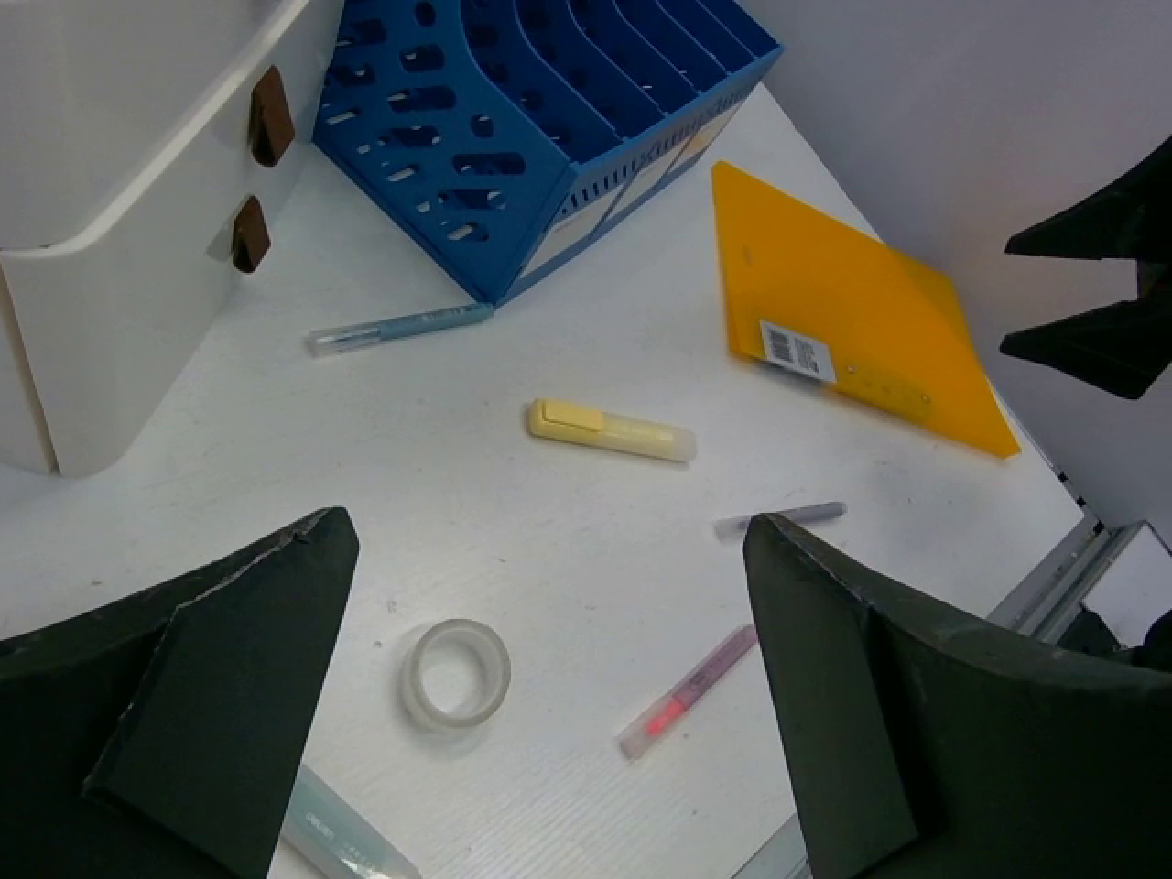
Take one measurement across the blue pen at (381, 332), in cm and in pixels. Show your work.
Actual size ~ 11.8 cm
Opposite edges: (307, 345), (493, 313)
Apparent size = sqrt((493 - 307)**2 + (345 - 313)**2) = 189 px
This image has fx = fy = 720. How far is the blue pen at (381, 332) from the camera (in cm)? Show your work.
Depth = focal length * actual size / apparent size = 720 * 11.8 / 189 = 45.0 cm
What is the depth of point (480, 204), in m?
0.426
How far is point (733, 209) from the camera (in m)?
0.659
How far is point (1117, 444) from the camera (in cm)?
71.8
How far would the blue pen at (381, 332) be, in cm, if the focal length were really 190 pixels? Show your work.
Depth = focal length * actual size / apparent size = 190 * 11.8 / 189 = 11.9 cm
